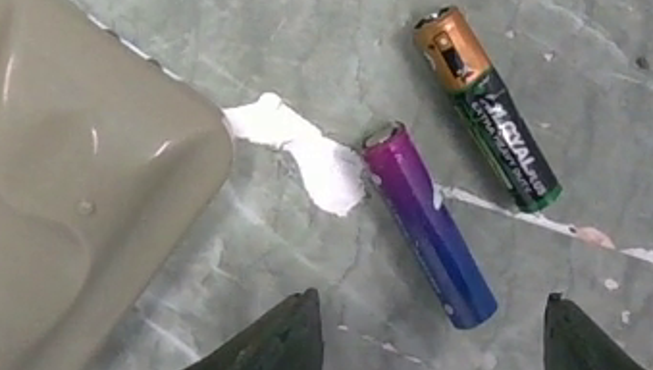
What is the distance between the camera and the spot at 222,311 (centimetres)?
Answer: 17.0 centimetres
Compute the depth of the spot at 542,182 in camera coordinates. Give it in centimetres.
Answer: 15.9 centimetres
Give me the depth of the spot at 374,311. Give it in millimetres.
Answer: 172 millimetres
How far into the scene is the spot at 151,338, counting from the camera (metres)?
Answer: 0.171 metres
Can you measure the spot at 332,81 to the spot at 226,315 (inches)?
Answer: 2.0 inches
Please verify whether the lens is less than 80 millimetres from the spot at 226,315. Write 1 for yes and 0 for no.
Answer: 0
